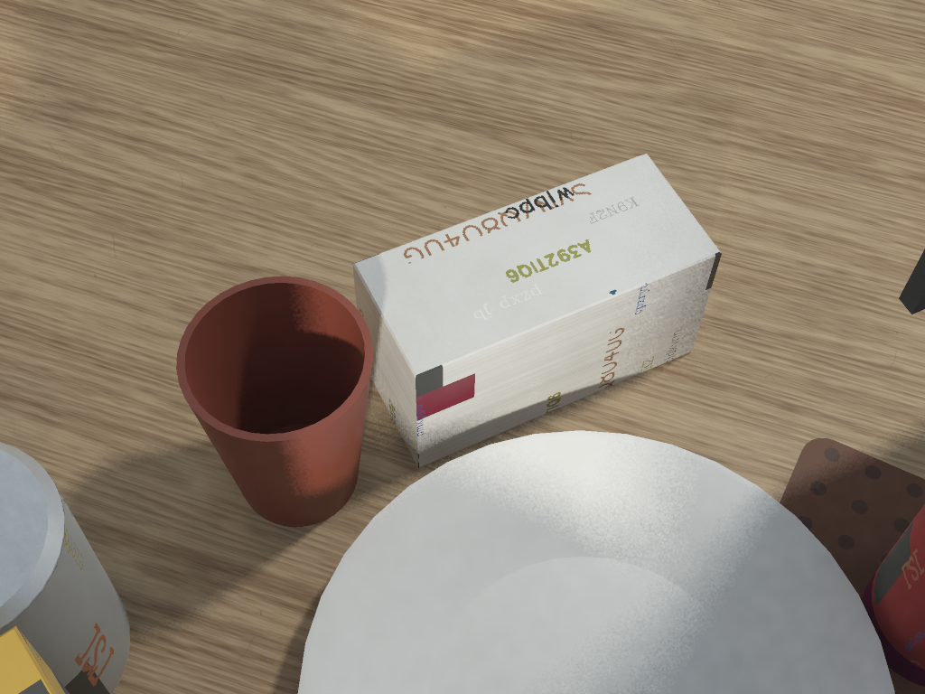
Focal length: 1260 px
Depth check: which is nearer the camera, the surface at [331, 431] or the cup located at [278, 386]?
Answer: the surface at [331, 431]
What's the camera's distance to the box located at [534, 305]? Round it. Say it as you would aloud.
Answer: forty-nine centimetres
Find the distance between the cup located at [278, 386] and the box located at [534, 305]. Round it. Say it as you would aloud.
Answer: eleven centimetres
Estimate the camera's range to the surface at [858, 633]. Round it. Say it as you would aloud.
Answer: forty-seven centimetres
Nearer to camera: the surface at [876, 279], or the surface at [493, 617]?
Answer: the surface at [493, 617]
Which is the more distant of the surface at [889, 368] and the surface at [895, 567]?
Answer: the surface at [889, 368]
